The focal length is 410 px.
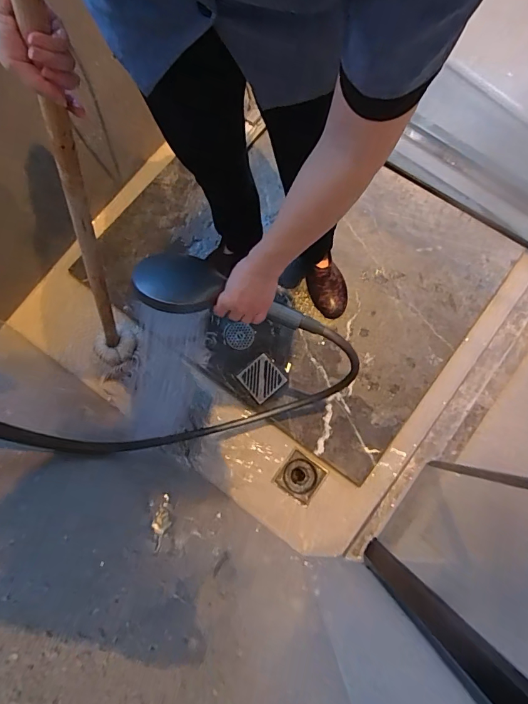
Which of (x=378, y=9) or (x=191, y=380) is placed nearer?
(x=378, y=9)

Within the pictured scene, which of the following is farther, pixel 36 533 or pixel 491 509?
pixel 491 509

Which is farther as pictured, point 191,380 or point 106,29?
point 191,380

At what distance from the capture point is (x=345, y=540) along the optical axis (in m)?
0.955

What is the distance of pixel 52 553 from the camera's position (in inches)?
12.30

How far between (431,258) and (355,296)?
0.231 metres

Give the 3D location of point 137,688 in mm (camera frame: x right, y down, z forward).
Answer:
(-76, 201, 256)

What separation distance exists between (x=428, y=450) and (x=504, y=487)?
23.8 centimetres

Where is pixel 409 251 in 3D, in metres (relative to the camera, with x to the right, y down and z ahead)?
(0.383, -0.267, 1.072)

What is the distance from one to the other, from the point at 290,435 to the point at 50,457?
60.6 centimetres

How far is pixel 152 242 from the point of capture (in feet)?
3.417

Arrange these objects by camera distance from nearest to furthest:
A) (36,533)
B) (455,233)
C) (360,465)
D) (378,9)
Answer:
(378,9), (36,533), (360,465), (455,233)

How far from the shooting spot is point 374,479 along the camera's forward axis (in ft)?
3.232

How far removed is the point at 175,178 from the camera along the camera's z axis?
1.086 meters

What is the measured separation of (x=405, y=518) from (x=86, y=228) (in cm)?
86.0

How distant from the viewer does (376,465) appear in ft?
3.268

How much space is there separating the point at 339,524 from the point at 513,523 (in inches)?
16.19

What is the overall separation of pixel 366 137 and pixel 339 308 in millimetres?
672

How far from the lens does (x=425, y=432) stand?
99.1 cm

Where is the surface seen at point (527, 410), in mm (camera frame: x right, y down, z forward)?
(623, 136, 1004)

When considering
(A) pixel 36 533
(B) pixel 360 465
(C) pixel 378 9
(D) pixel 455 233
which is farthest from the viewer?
(D) pixel 455 233

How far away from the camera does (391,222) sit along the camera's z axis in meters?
1.075

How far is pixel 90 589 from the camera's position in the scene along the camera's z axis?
307 mm
